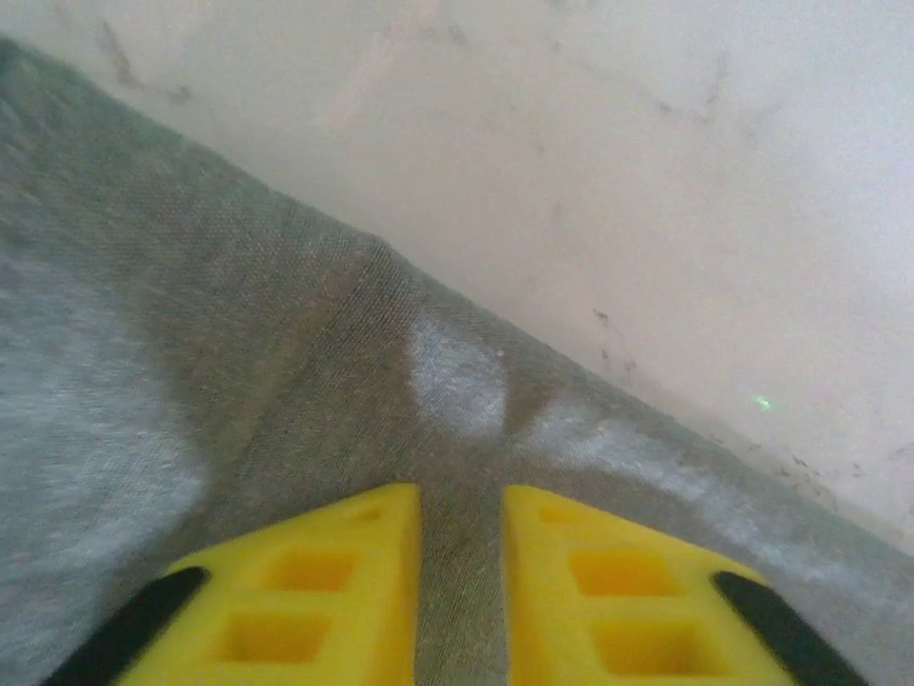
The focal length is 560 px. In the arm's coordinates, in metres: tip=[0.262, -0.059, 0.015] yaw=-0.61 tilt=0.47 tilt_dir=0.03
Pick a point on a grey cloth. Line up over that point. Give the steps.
Grey cloth: at (226, 363)
Going straight down, the gripper lands at: (460, 514)
Error right in the image ~ -0.034 m
Error up in the image ~ 0.030 m
Image right, in the arm's axes = (cos(yaw), sin(yaw)) = (cos(-0.61), sin(-0.61)) = (0.820, -0.573)
Image up, in the arm's axes = (-sin(yaw), cos(yaw)) = (0.573, 0.820)
Move = error right * image right + error up * image up = -0.034 * (0.820, -0.573) + 0.030 * (0.573, 0.820) = (-0.011, 0.044) m
Target = tip + move = (0.262, -0.059) + (-0.011, 0.044) = (0.251, -0.015) m
Distance to move = sqrt((-0.011)**2 + 0.044**2) = 0.045 m
Already lined up (within 0.02 m)? 0.045 >= 0.02, so no
